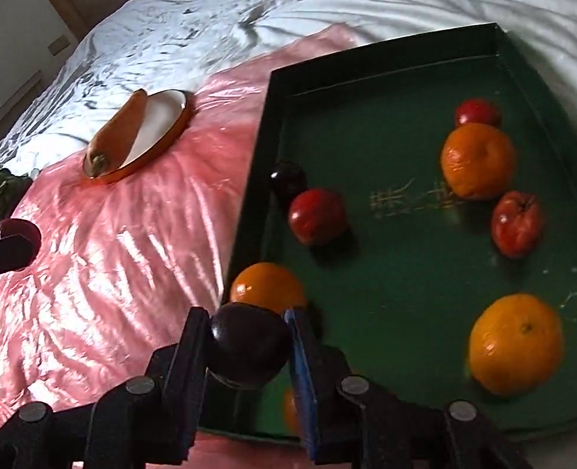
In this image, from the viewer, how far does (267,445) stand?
0.146m

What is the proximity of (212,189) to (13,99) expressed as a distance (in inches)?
85.26

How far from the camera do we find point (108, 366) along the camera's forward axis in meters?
0.206

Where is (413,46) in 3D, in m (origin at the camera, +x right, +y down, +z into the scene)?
(0.115, -0.163, 0.275)

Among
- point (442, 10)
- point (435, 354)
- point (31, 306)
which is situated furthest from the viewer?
point (442, 10)

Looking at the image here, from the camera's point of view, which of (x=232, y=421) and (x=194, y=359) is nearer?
(x=194, y=359)

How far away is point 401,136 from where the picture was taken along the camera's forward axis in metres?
0.249

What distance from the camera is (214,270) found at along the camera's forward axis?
0.232 metres

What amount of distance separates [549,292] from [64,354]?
317 mm

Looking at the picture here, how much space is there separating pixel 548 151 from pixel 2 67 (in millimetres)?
2457

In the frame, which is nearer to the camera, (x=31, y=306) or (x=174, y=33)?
(x=31, y=306)

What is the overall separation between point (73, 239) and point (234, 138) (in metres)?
0.194

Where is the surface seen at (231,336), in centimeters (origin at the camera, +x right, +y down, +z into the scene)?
(-1.6, 3.0, 10.3)

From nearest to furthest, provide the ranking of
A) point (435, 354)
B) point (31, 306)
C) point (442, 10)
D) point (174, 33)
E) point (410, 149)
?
1. point (435, 354)
2. point (410, 149)
3. point (31, 306)
4. point (442, 10)
5. point (174, 33)

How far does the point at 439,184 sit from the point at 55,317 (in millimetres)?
308

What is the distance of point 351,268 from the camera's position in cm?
20.5

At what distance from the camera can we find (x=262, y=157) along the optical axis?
0.861ft

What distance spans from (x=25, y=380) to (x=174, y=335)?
15.7cm

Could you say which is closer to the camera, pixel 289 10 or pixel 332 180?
pixel 332 180

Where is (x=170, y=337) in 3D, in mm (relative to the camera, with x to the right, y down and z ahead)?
(-72, 65, 209)

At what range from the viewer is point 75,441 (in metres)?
0.060

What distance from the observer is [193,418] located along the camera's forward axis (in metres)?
0.077

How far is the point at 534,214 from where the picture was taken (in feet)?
0.480
